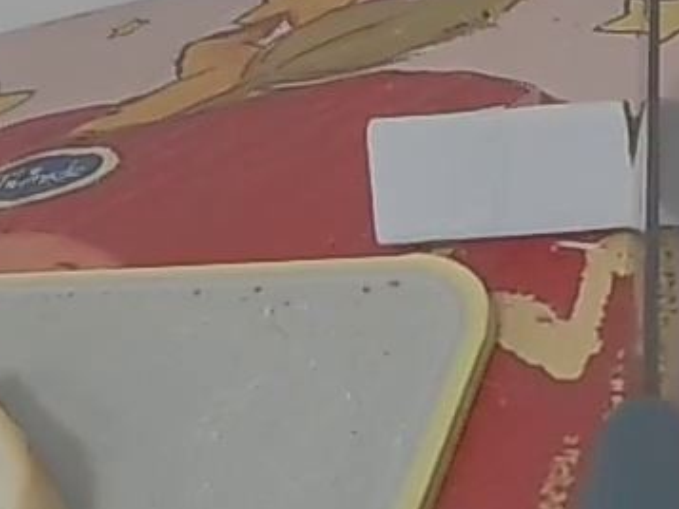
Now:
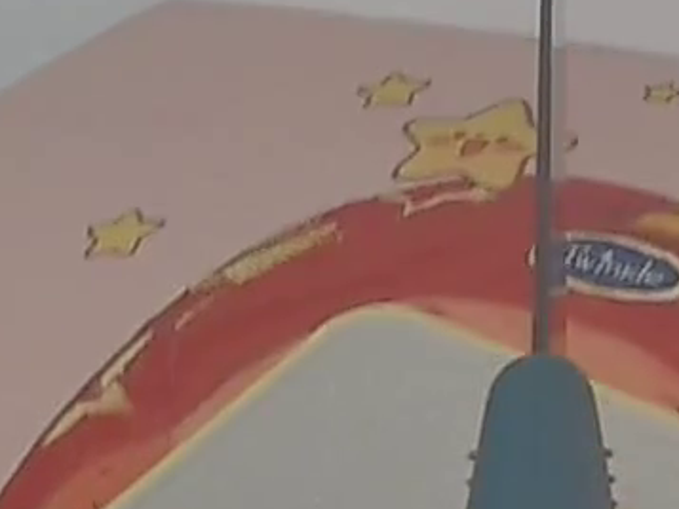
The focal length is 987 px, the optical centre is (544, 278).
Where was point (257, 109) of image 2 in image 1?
out of view
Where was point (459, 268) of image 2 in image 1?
out of view
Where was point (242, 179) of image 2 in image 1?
out of view
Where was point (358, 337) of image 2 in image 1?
out of view
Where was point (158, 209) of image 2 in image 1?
out of view
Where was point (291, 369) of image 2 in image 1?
out of view
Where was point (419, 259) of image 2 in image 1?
out of view
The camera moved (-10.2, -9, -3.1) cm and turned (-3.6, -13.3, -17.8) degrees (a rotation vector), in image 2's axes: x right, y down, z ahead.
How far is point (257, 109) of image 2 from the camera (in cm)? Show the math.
Match in image 1: out of view, so can't triangulate
Depth ≈ 51.0 cm
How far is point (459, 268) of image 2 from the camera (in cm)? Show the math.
Match in image 1: out of view, so can't triangulate
Depth ≈ 37.9 cm
